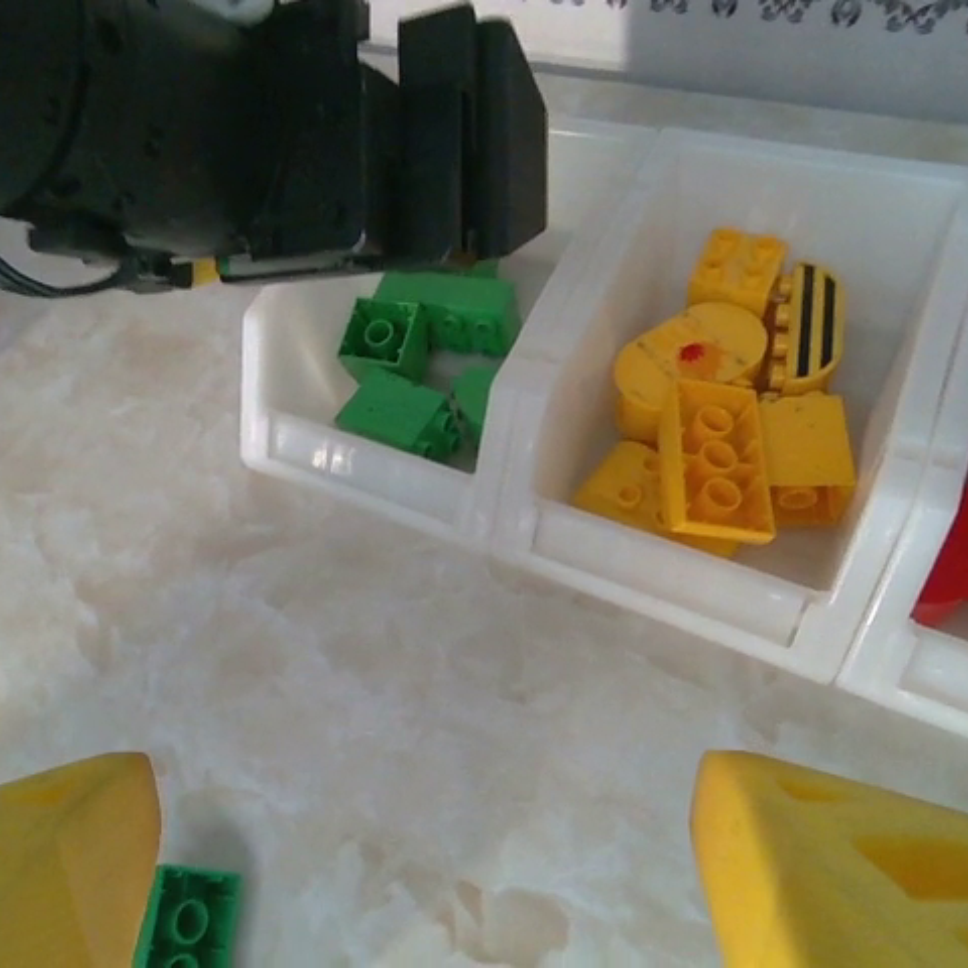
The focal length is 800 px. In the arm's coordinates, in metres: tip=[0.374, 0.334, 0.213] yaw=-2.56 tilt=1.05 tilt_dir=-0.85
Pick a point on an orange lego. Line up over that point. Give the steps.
Orange lego: at (710, 432)
Spot straight below the gripper: (566, 927)
Error right in the image ≈ 0.071 m
Error up in the image ≈ 0.151 m
Image right, in the arm's axes = (cos(yaw), sin(yaw)) = (cos(-2.56), sin(-2.56)) = (-0.836, -0.549)
Image up, in the arm's axes = (-sin(yaw), cos(yaw)) = (0.549, -0.836)
Move = error right × image right + error up × image up = 0.071 × (-0.836, -0.549) + 0.151 × (0.549, -0.836) = (0.024, -0.165) m
Target = tip + move = (0.374, 0.334) + (0.024, -0.165) = (0.398, 0.169) m
Length of the move = √(0.024² + (-0.165)²) = 0.167 m
Already lined up (within 0.02 m)? 0.167 ≥ 0.02, so no
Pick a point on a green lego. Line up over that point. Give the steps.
Green lego: at (392, 412)
Spot straight below the gripper: (566, 927)
Error right in the image ≈ -0.050 m
Error up in the image ≈ 0.188 m
Image right, in the arm's axes = (cos(yaw), sin(yaw)) = (cos(-2.56), sin(-2.56)) = (-0.836, -0.549)
Image up, in the arm's axes = (-sin(yaw), cos(yaw)) = (0.549, -0.836)
Move = error right × image right + error up × image up = -0.050 × (-0.836, -0.549) + 0.188 × (0.549, -0.836) = (0.145, -0.130) m
Target = tip + move = (0.374, 0.334) + (0.145, -0.130) = (0.519, 0.204) m
Length of the move = √(0.145² + (-0.130)²) = 0.195 m
Already lined up (within 0.02 m)? 0.195 ≥ 0.02, so no
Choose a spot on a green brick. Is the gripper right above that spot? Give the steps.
Green brick: at (388, 337)
Spot straight below the gripper: (566, 927)
Error right in the image ≈ -0.054 m
Error up in the image ≈ 0.235 m
Image right, in the arm's axes = (cos(yaw), sin(yaw)) = (cos(-2.56), sin(-2.56)) = (-0.836, -0.549)
Image up, in the arm's axes = (-sin(yaw), cos(yaw)) = (0.549, -0.836)
Move = error right × image right + error up × image up = -0.054 × (-0.836, -0.549) + 0.235 × (0.549, -0.836) = (0.174, -0.167) m
Target = tip + move = (0.374, 0.334) + (0.174, -0.167) = (0.548, 0.167) m
Length of the move = √(0.174² + (-0.167)²) = 0.241 m
Lined up (within 0.02 m)? 0.241 ≥ 0.02, so no
